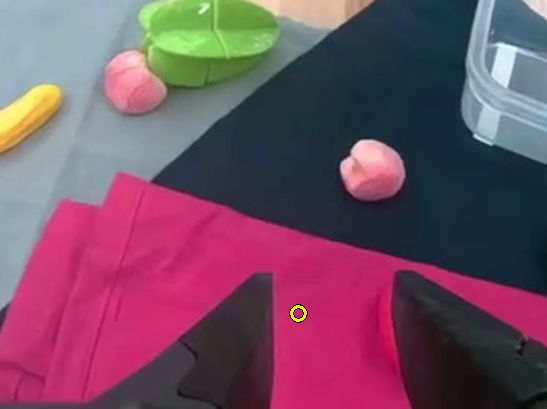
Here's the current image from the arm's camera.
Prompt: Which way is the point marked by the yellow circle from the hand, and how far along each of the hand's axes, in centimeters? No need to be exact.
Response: left by 0 / down by 7 / forward by 10

